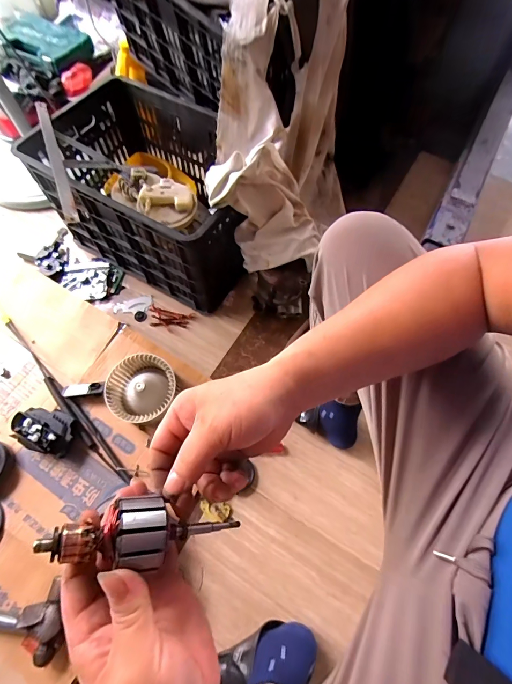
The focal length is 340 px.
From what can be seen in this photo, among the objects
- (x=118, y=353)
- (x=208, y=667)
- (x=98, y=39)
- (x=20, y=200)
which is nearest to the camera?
(x=208, y=667)

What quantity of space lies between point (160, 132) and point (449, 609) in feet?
3.55

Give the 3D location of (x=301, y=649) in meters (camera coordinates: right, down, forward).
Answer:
(0.072, 0.488, 0.543)

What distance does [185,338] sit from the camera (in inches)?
33.75

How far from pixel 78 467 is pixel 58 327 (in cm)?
34.1

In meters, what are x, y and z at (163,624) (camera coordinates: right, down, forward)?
(-0.063, 0.192, 0.233)

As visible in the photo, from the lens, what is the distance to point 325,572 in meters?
0.65

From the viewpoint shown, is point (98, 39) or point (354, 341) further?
point (98, 39)

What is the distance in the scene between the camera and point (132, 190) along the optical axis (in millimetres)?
734

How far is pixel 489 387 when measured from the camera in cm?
37.4

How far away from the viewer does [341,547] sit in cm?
66.6

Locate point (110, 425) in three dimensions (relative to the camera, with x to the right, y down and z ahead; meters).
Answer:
(-0.317, 0.182, 0.748)

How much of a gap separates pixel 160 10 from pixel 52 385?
2.804ft

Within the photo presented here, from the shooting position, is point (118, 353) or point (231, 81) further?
point (118, 353)

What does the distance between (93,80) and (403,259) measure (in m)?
1.22

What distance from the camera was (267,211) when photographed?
704 mm

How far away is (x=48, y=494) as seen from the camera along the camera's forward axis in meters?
0.70

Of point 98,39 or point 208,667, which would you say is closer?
point 208,667

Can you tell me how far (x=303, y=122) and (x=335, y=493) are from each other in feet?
2.69

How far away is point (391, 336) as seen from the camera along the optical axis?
0.972ft

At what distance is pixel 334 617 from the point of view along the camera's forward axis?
0.61 metres

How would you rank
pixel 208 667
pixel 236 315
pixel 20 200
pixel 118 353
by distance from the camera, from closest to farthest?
pixel 208 667
pixel 118 353
pixel 236 315
pixel 20 200
